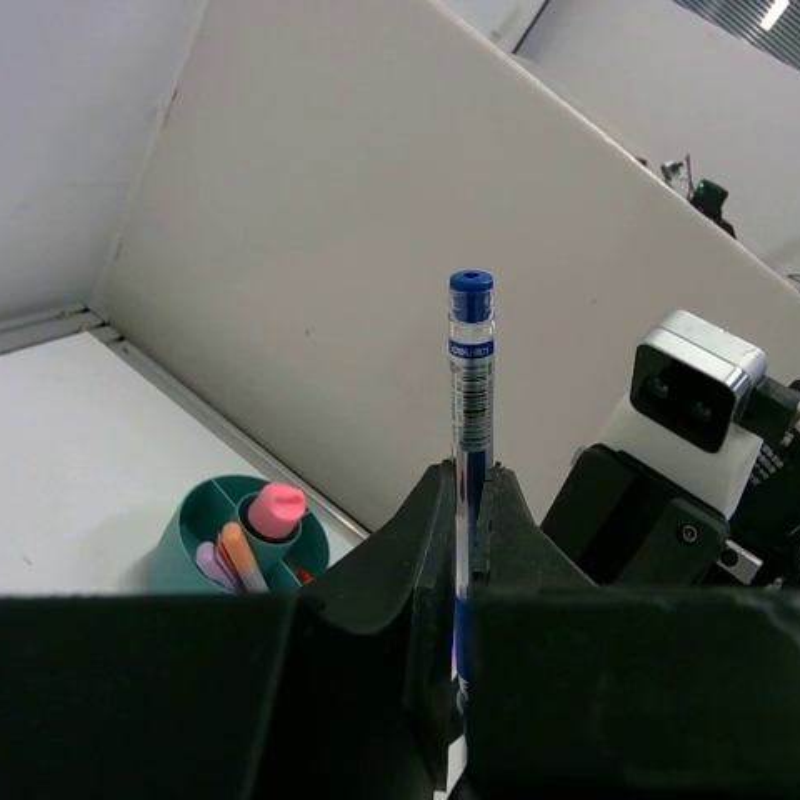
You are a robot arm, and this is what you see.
Measured side to side, is the pink marker at (x=277, y=509) larger than 8.4 cm? Yes or no?
=> no
What is the depth value of the pen at (x=474, y=284)? No need to be exact. Reply in plain English.
=> In this image, the depth of the pen at (x=474, y=284) is roughly 12 cm.
How far from the pen at (x=474, y=284) is the pink marker at (x=277, y=509)? No need to be exact. Reply in plain English.
=> From the pink marker at (x=277, y=509) to the pen at (x=474, y=284) it is 50 cm.
Range to the pink marker at (x=277, y=509)? No need to be exact. Reply in plain English.
=> As far as I can tell, the pink marker at (x=277, y=509) is 57 cm from the camera.
